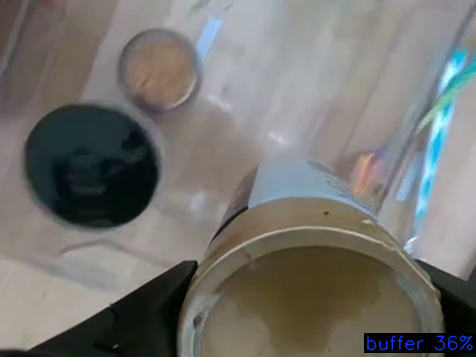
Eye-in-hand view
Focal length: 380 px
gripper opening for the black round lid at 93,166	1.7 inches
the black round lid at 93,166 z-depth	5.0 inches
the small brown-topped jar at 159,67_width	1.5 inches
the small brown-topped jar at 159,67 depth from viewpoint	6.8 inches
